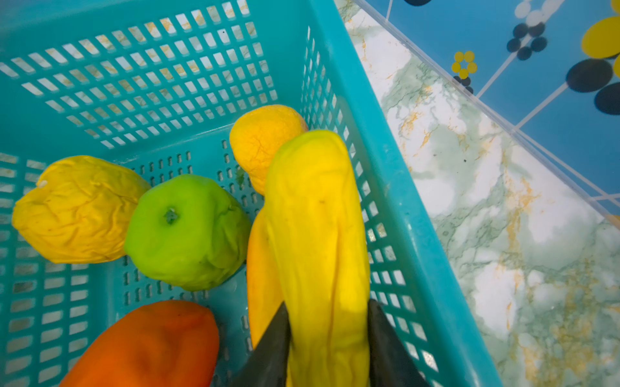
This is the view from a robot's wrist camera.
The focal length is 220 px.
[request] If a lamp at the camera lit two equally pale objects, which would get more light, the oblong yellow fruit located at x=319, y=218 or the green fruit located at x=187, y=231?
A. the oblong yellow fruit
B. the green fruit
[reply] A
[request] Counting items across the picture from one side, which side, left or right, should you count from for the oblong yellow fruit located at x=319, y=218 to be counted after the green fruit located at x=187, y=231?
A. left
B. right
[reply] A
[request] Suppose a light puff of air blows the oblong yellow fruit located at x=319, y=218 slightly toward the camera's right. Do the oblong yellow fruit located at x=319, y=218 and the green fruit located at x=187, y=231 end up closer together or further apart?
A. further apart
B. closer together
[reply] A
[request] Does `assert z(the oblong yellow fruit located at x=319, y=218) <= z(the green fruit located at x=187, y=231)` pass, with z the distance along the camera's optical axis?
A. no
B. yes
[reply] B
